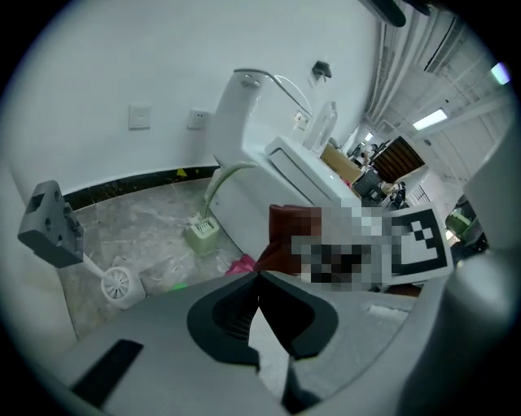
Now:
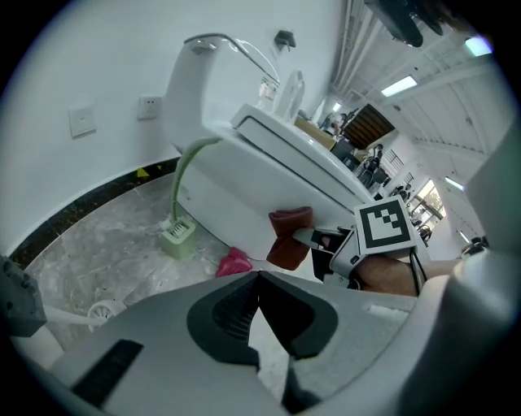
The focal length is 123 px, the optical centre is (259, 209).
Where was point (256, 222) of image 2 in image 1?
hidden
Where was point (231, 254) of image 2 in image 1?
[243, 260]
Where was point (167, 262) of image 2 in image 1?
[186, 251]
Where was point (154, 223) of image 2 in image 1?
[183, 216]
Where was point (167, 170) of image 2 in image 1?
[203, 175]
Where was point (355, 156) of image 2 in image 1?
[382, 189]
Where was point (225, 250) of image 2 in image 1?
[238, 255]
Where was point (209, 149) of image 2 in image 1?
[245, 171]
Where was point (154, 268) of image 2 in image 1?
[174, 254]
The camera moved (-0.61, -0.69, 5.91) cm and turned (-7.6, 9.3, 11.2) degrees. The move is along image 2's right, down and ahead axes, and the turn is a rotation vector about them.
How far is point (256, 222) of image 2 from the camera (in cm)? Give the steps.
Match in image 1: hidden, so can't triangulate
Depth ≈ 38.2 cm
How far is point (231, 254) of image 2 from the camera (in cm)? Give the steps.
Match in image 1: (243, 260)
Lens distortion: small
With the camera's turn undone = (243, 260) rotated by (7.6, -9.3, -11.2) degrees = (232, 247)
Disparity in y = 247 − 254 = -7 px, too small to triangulate
Depth ≈ 44.7 cm
